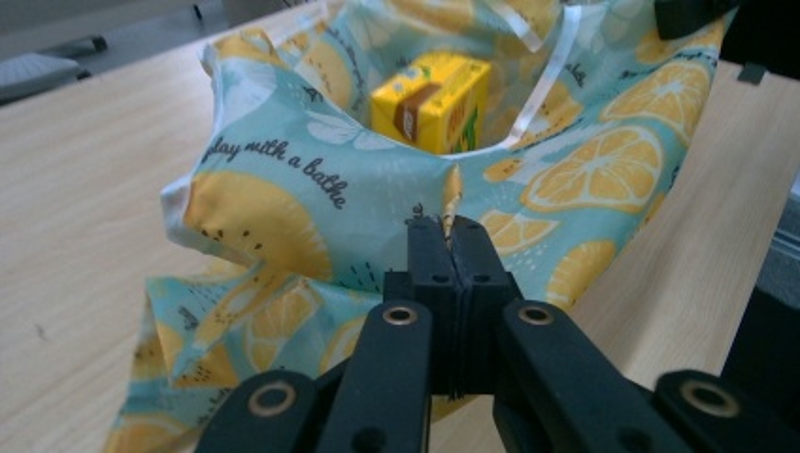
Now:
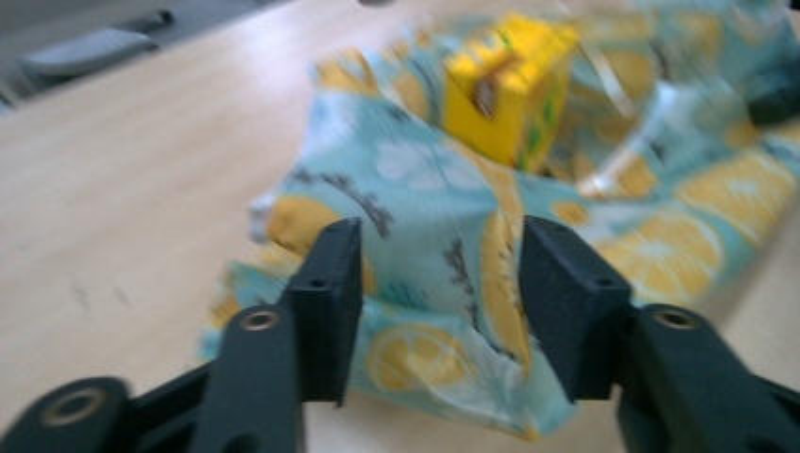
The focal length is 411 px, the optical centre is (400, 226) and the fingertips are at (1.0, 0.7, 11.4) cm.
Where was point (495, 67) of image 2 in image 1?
[415, 93]
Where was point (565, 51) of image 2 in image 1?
[478, 78]
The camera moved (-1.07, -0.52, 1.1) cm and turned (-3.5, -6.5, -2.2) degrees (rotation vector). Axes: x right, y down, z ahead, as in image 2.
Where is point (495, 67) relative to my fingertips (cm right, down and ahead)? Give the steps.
Match in image 1: (415, 93)
Lens distortion: small
With the camera's turn undone = (415, 93) rotated by (3.5, 6.5, 2.2) degrees = (469, 65)
Disparity in x = 469 - 495 = -26 px
Pixels from centre = 469 - 400 = 69 px
Depth = (focal length * move right - pixels from centre * move ahead) / disparity = (411 * (-1.07) - 69 * 1.1) / (-26) = (-439.77 - 75.9) / (-26) = -515.67 / (-26) = 19.8 cm
Right of the camera = (x - centre x) * depth / focal length = (495 - 400) * 19.8 / 411 = 4.6 cm
Down from the camera = (y - centre y) * depth / focal length = (67 - 226) * 19.8 / 411 = -7.7 cm
From the fingertips = (right, down, depth) - fingertips = (4.6, -7.7, 19.8) - (1.0, 0.7, 11.4) = (3.6, -8.4, 8.4) cm
Between the fingers? no
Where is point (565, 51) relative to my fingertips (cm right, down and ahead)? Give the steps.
Match in image 1: (478, 78)
Lens distortion: small
With the camera's turn undone = (478, 78) rotated by (3.5, 6.5, 2.2) degrees = (537, 48)
Disparity in x = 537 - 565 = -28 px
Pixels from centre = 537 - 400 = 137 px
Depth = (focal length * move right - pixels from centre * move ahead) / disparity = (411 * (-1.07) - 137 * 1.1) / (-28) = (-439.77 - 150.7) / (-28) = -590.47 / (-28) = 21.1 cm
Right of the camera = (x - centre x) * depth / focal length = (565 - 400) * 21.1 / 411 = 8.5 cm
Down from the camera = (y - centre y) * depth / focal length = (51 - 226) * 21.1 / 411 = -9.0 cm
From the fingertips = (right, down, depth) - fingertips = (8.5, -9.0, 21.1) - (1.0, 0.7, 11.4) = (7.5, -9.7, 9.7) cm
Between the fingers? no
